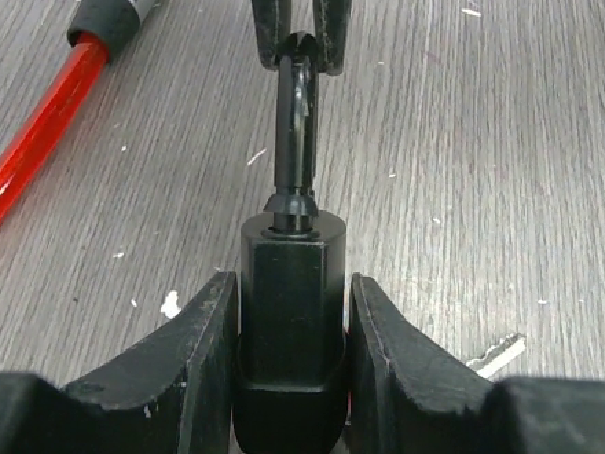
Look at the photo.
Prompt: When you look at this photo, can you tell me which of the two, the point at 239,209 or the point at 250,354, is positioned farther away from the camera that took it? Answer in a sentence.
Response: Of the point at 239,209 and the point at 250,354, the more distant from the viewpoint is the point at 239,209.

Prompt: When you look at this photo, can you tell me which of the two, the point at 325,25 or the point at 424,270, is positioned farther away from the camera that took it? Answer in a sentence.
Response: Of the point at 325,25 and the point at 424,270, the more distant from the viewpoint is the point at 424,270.

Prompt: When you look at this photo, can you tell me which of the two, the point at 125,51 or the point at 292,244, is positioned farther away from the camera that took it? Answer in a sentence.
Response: Of the point at 125,51 and the point at 292,244, the more distant from the viewpoint is the point at 125,51.

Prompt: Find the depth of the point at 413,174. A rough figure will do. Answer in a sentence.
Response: Relative to the camera, the point at 413,174 sits at a depth of 20 cm.

